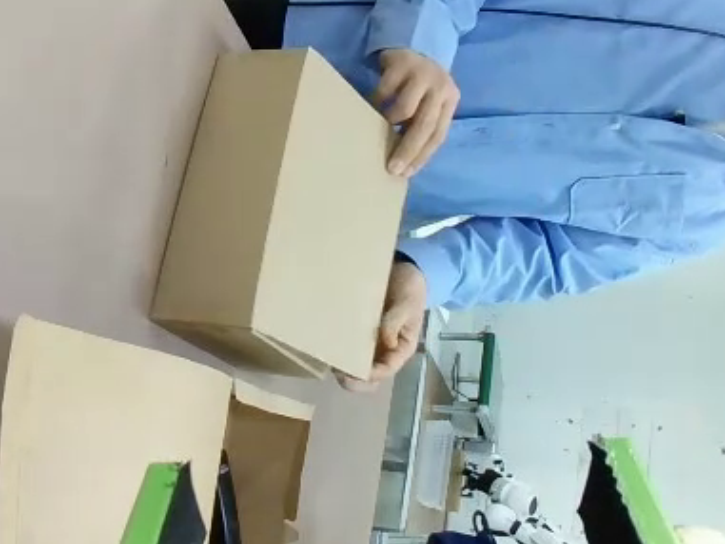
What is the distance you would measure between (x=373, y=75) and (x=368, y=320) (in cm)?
27.6

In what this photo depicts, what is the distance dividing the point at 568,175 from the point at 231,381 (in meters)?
0.485

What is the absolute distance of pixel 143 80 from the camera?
1.551 feet

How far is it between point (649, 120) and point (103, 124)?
0.575 m

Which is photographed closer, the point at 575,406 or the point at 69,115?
the point at 69,115

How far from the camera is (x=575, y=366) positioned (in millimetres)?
3505

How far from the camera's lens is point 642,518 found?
0.348 ft

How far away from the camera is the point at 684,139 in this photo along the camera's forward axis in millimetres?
715

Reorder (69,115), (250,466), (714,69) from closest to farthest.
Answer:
(69,115) < (250,466) < (714,69)

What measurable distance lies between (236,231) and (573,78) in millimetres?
439

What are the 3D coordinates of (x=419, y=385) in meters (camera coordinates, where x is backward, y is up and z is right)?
(-2.279, -0.377, 0.191)

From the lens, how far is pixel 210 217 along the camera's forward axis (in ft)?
1.663

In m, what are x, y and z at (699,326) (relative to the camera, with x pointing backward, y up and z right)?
(-3.368, -0.279, 1.790)

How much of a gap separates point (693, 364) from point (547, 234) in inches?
115.14

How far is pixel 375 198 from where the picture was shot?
2.133 ft

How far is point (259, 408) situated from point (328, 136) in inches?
9.38

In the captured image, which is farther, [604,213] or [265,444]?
[604,213]

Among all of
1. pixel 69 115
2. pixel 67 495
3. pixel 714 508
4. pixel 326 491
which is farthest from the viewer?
pixel 714 508

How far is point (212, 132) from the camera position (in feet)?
1.755

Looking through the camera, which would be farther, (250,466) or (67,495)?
(250,466)

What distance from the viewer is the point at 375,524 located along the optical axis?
2.084 m

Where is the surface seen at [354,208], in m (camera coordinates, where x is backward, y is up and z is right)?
(-0.628, 0.058, -0.007)

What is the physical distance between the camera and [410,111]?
2.100 feet
